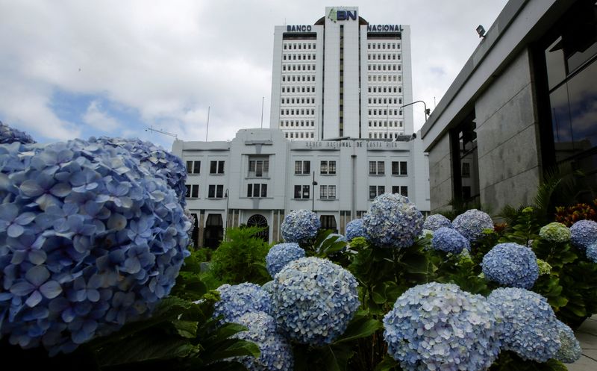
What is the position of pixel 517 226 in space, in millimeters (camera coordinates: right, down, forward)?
(3215, 603, 4887)

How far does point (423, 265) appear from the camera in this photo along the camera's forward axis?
2656 millimetres

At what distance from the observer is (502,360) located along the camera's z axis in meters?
2.17

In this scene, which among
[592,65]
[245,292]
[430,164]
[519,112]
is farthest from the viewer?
[430,164]

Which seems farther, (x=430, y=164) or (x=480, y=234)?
(x=430, y=164)

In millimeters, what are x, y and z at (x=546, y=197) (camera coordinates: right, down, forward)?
(6155, 296, 8258)

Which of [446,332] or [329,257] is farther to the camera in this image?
[329,257]

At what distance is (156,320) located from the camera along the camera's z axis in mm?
1063

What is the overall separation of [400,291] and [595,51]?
10245 mm

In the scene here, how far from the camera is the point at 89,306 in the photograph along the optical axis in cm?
85

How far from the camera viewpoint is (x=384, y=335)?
167 centimetres

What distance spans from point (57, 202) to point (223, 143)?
4009cm

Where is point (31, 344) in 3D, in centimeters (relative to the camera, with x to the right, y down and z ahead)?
(-66, 40, 83)

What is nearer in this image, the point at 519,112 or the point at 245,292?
the point at 245,292

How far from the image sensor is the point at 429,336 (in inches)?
59.1

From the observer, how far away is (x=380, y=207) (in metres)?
2.84

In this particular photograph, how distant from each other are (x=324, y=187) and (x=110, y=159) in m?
37.9

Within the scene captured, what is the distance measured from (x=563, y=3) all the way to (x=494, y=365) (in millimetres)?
10397

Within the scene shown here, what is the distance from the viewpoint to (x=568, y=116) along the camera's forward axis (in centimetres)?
946

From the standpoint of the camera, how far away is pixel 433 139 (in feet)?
64.3

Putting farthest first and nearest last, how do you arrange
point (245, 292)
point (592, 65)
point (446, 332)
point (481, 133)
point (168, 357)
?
1. point (481, 133)
2. point (592, 65)
3. point (245, 292)
4. point (446, 332)
5. point (168, 357)

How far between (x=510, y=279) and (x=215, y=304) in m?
2.60

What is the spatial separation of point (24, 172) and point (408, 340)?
1.60 meters
